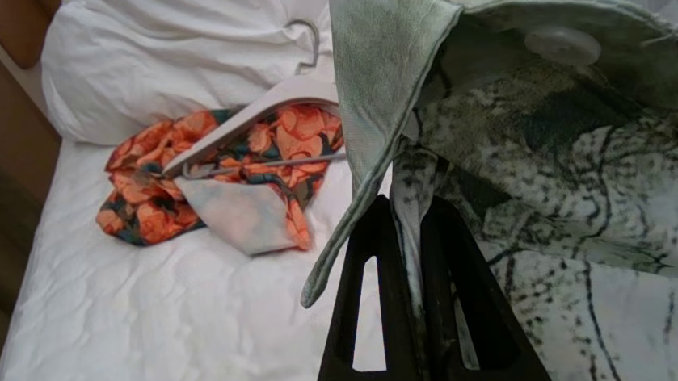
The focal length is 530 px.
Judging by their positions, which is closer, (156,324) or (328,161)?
(156,324)

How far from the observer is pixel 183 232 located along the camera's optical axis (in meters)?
0.74

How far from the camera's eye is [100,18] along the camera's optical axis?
1002mm

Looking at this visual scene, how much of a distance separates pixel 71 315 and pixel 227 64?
0.45 m

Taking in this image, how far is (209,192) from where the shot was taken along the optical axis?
740 millimetres

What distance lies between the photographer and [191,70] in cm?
91.8

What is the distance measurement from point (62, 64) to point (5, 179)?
80.4 cm

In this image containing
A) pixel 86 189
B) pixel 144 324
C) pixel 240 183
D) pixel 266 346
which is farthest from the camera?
pixel 86 189

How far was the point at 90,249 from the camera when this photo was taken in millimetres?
800

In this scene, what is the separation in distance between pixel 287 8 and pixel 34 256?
58.1 cm

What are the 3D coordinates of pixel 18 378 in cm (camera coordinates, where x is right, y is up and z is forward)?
(-39.1, -22.9, 62.7)

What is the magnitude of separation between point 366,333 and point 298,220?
7.30 inches

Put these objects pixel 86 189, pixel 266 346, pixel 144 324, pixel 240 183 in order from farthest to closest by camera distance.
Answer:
pixel 86 189, pixel 240 183, pixel 144 324, pixel 266 346

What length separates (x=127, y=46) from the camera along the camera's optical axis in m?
0.97

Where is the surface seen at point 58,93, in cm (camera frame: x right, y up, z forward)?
(-56.9, 19.6, 109.7)

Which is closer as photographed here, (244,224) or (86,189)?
(244,224)

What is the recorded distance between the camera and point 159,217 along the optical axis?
747 mm

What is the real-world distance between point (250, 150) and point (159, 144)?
0.19m

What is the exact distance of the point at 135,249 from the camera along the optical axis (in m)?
0.76

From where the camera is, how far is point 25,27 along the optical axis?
139.1 centimetres

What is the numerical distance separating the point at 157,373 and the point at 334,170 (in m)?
0.34

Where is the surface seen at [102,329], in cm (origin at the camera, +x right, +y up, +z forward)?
(-29.3, -17.3, 64.1)
